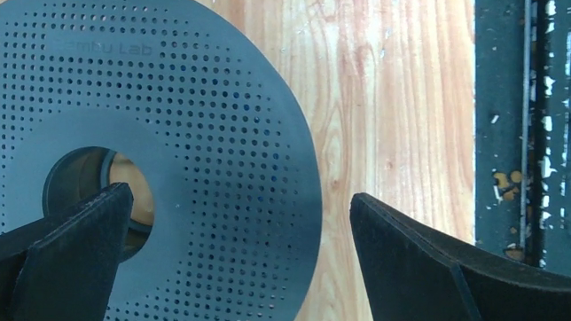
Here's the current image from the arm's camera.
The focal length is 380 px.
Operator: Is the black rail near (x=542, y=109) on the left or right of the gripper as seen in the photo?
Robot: Right.
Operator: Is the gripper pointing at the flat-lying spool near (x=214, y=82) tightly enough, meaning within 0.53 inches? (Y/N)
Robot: N.
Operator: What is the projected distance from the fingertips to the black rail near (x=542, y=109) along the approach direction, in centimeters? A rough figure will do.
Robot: 6 centimeters.
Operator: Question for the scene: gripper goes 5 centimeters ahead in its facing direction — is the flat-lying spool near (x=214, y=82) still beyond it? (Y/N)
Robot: N.
